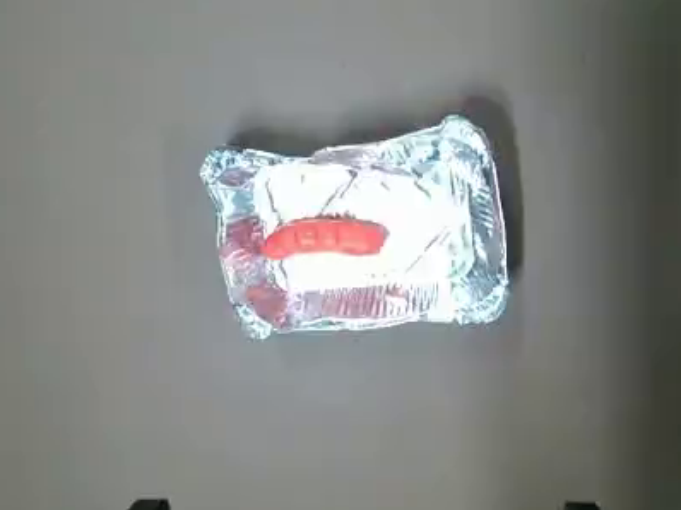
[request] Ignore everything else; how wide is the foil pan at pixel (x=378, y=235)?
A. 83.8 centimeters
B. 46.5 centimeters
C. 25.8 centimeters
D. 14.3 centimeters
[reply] D
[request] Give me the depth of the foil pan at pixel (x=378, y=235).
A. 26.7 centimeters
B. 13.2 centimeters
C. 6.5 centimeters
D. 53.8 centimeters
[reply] D
